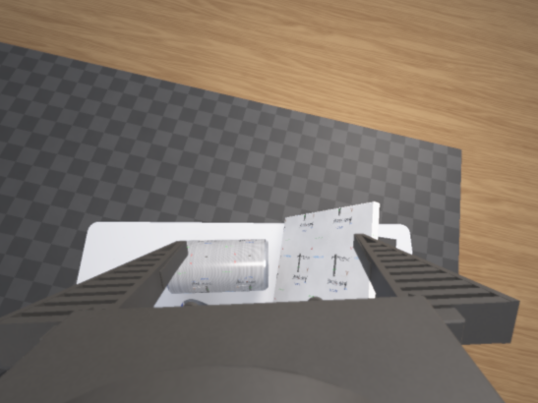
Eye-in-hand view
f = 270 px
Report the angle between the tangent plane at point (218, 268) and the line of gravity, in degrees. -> 81
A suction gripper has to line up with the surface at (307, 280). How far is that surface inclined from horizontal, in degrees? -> 60
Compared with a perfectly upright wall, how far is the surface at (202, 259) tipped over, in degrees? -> 78
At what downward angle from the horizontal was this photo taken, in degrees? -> 75
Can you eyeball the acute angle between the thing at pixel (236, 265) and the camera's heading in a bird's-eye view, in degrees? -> 89
